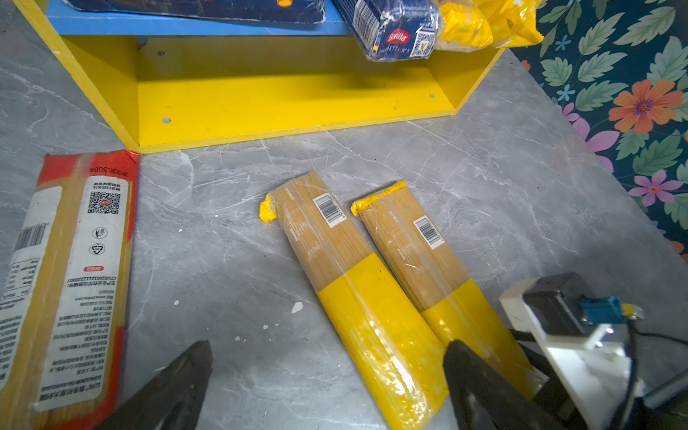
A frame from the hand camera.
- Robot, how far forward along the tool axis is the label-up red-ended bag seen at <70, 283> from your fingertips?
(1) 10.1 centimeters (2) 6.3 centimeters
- (1)
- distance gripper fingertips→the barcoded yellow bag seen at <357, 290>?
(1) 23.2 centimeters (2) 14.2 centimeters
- (2)
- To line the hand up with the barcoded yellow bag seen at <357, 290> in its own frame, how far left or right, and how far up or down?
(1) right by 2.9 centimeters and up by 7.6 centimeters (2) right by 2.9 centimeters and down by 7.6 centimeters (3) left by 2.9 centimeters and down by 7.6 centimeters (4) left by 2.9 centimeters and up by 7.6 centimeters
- (2)
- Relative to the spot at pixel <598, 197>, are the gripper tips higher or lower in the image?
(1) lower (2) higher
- (1)
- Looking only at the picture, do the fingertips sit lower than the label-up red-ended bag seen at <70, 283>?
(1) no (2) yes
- (2)
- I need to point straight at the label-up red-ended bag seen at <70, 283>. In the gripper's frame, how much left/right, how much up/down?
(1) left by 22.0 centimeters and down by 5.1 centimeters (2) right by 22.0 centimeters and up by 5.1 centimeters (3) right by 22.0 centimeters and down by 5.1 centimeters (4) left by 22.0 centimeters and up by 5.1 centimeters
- (1)
